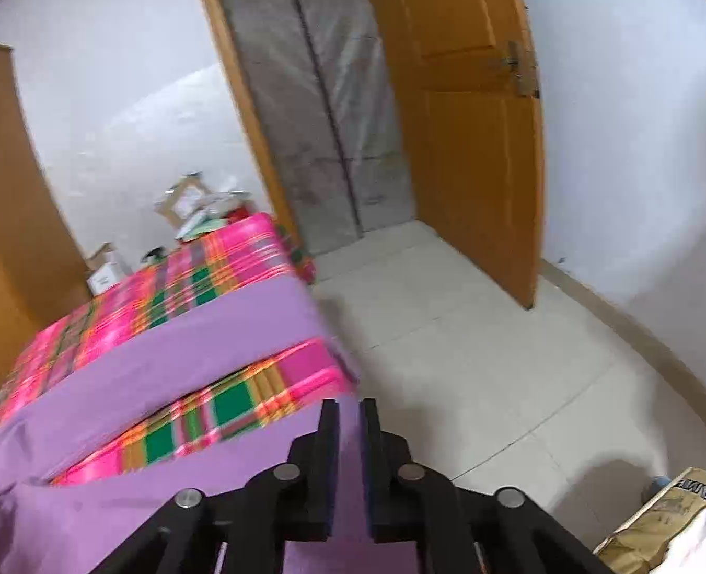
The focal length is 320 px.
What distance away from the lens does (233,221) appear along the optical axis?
114.7 centimetres

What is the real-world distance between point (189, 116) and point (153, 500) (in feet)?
4.58

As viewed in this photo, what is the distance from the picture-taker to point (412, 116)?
1.51 metres

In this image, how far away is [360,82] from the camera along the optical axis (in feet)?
4.96

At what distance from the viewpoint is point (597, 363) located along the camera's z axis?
876 mm

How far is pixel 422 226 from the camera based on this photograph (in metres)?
1.95

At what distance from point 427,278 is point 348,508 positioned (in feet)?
4.66

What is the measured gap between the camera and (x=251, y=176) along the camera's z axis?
1.32 metres

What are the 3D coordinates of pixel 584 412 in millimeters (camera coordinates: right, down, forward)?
(734, 370, 755)

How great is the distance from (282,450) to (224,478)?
4.4 centimetres

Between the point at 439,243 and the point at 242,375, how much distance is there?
1.63 meters

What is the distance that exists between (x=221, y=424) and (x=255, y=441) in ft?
0.14

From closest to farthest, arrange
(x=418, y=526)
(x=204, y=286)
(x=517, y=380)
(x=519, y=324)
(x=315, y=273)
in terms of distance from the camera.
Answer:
1. (x=418, y=526)
2. (x=204, y=286)
3. (x=517, y=380)
4. (x=519, y=324)
5. (x=315, y=273)

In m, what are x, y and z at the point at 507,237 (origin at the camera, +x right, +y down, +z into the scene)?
(0.608, -0.210, 1.158)

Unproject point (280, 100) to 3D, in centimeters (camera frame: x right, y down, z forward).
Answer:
(-36.6, -97.5, 142.2)

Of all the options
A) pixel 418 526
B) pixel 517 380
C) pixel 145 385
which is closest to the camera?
pixel 418 526

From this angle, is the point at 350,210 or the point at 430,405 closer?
the point at 430,405

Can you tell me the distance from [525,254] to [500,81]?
24.95 inches

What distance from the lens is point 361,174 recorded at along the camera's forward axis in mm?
1790

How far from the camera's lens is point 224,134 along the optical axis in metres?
1.19

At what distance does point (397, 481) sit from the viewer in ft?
0.23

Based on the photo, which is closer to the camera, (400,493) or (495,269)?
(400,493)

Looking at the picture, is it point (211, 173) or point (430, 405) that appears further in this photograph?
point (211, 173)
